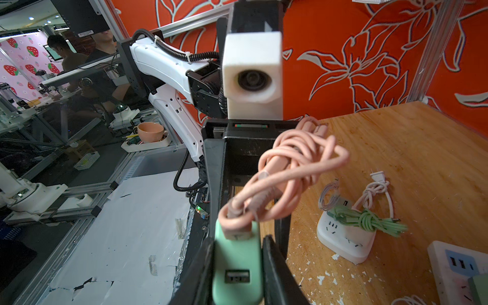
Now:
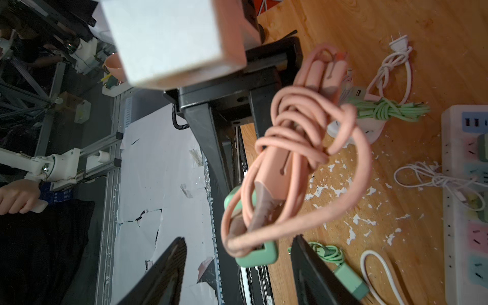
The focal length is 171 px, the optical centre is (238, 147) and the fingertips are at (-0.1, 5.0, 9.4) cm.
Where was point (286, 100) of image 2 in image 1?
[288, 133]
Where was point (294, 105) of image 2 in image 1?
[293, 137]
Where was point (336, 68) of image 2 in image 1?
[321, 128]
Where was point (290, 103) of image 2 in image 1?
[290, 134]
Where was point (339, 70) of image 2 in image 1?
[322, 128]
